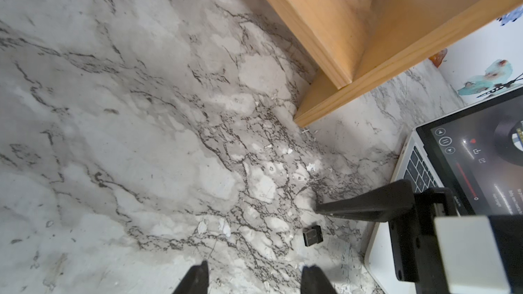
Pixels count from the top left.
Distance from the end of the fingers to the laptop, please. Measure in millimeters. 389 millimeters
